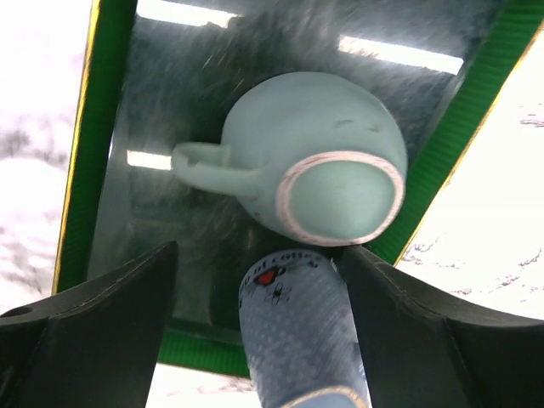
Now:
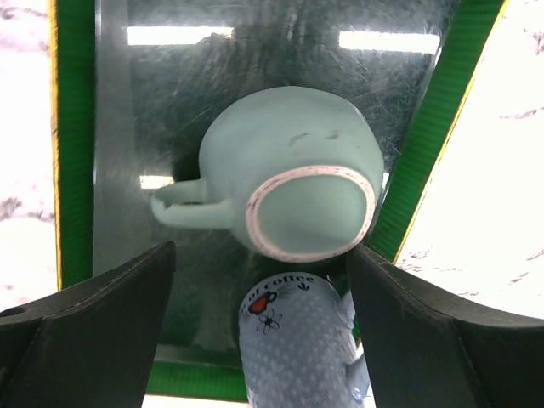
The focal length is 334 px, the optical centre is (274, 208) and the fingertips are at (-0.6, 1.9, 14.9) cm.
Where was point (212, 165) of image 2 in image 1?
[243, 133]
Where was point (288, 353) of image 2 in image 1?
[298, 324]
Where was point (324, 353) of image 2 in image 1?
[334, 328]
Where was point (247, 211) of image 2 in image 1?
[282, 183]
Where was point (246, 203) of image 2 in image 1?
[282, 175]
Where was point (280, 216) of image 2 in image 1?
[312, 194]
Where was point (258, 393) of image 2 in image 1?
[265, 361]
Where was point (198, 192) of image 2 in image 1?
[219, 158]
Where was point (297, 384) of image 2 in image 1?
[308, 355]
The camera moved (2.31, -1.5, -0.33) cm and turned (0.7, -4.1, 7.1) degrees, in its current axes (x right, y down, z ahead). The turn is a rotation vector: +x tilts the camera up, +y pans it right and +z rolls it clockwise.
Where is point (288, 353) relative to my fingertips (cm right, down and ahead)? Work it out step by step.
Match in image 1: (298, 324)
Lens distortion: small
Corrected for the turn = (298, 324) rotated by (-0.7, 4.1, -7.1) degrees = (337, 324)
Parallax in x = 337 − 288 = 49 px
Pixels from centre = 337 − 274 = 63 px
Depth = (focal length × move right − pixels from centre × move ahead) ÷ parallax = (334 × 2.31 − 63 × (-0.33)) ÷ 49 = (771.54 − (-20.79)) ÷ 49 = 792.33 ÷ 49 = 16.2 cm
Right of the camera = (x − centre x) × depth ÷ focal length = (288 − 274) × 16.2 ÷ 334 = 0.7 cm
Down from the camera = (y − centre y) × depth ÷ focal length = (353 − 208) × 16.2 ÷ 334 = 7.0 cm
Offset = (right, down, depth) − fingertips = (0.7, 7.0, 16.2) − (-0.6, 1.9, 14.9) = (1.3, 5.1, 1.3) cm
Would closing now pinch that exact spot? no
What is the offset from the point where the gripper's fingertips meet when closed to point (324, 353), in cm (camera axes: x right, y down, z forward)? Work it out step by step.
Match in image 1: (334, 328)
Lens distortion: small
Corrected for the turn = (334, 328) rotated by (-0.7, 4.1, -7.1) degrees = (374, 325)
Parallax in x = 374 − 324 = 50 px
Pixels from centre = 374 − 274 = 100 px
Depth = (focal length × move right − pixels from centre × move ahead) ÷ parallax = (334 × 2.31 − 100 × (-0.33)) ÷ 50 = (771.54 − (-33)) ÷ 50 = 804.54 ÷ 50 = 16.1 cm
Right of the camera = (x − centre x) × depth ÷ focal length = (324 − 274) × 16.1 ÷ 334 = 2.4 cm
Down from the camera = (y − centre y) × depth ÷ focal length = (353 − 208) × 16.1 ÷ 334 = 7.0 cm
Offset = (right, down, depth) − fingertips = (2.4, 7.0, 16.1) − (-0.6, 1.9, 14.9) = (3.0, 5.1, 1.2) cm
Would closing now pinch that exact spot? no
